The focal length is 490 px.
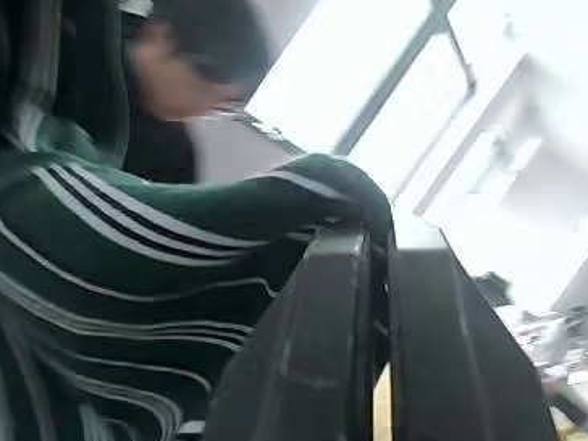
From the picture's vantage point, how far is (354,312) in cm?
6.6

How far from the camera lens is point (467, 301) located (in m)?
0.066

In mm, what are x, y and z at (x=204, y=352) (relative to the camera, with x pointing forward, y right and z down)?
(113, -19, 29)

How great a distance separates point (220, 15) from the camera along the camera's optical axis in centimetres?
86.9

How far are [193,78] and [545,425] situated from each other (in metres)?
0.902

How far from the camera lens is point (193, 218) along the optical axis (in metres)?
0.104

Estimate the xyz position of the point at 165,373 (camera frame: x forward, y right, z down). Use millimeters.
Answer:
(121, -29, 36)

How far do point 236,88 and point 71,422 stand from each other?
81.7 cm

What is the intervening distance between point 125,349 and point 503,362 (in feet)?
0.303

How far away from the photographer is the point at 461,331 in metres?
0.061

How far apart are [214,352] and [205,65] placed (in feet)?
2.731

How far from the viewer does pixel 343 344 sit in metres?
0.062

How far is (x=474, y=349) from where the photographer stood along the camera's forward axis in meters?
0.060

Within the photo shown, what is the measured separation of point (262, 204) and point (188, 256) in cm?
2.1

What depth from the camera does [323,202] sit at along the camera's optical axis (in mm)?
92

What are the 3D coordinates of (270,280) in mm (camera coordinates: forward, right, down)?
(102, -5, 12)

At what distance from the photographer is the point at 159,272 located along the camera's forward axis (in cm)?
11.1
